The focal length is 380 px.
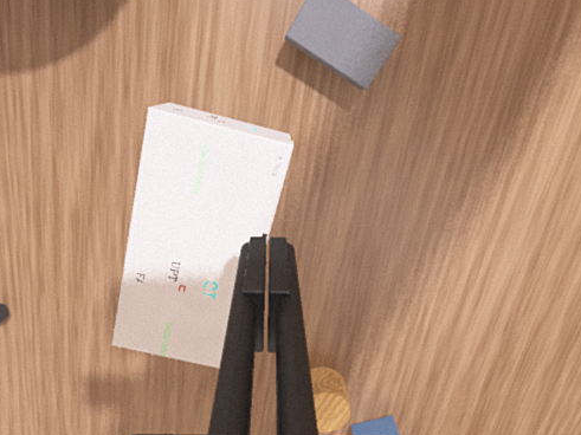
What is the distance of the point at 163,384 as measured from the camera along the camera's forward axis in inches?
10.79

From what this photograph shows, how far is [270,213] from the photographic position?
192mm

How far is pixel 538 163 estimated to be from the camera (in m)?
0.226

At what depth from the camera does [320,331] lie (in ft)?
0.859

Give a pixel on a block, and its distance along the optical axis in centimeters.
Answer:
(341,36), 17.8 centimeters

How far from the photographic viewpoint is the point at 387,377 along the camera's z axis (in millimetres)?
277

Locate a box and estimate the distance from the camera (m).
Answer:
[194,228], 0.193 m

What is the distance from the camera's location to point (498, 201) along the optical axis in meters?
0.233

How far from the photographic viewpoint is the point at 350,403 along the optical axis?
0.284 m

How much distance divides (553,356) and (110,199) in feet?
1.017

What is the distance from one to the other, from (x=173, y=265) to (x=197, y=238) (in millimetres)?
21

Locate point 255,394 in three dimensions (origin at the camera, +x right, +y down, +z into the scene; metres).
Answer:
(-0.026, 0.126, 0.279)

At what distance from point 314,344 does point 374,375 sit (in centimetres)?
5.0

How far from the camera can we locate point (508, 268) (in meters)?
0.249

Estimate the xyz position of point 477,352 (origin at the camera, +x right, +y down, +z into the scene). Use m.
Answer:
(0.127, 0.092, 0.271)

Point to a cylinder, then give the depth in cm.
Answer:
[329, 398], 25.2 cm

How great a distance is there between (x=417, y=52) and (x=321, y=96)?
0.055m
